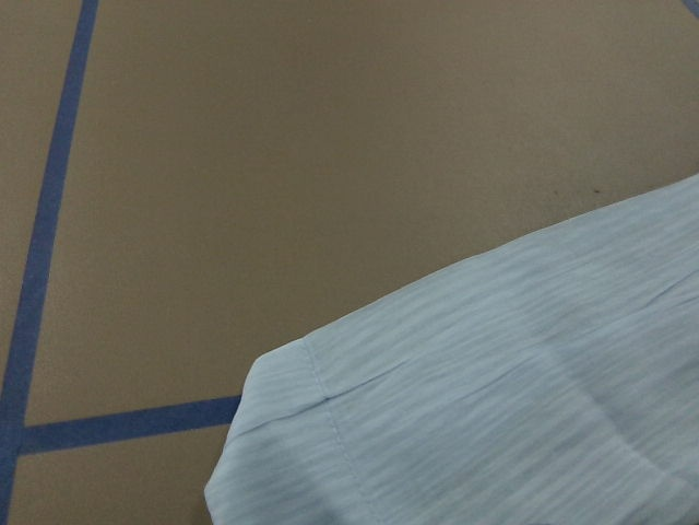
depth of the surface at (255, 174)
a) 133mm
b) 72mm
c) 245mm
c
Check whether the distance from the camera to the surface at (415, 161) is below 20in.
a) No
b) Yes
b
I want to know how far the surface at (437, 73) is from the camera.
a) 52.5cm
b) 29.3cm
b
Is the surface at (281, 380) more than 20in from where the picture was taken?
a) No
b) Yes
a
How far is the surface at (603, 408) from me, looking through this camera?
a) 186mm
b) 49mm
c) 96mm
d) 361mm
a
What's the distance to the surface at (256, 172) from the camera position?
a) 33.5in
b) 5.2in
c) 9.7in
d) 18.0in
c
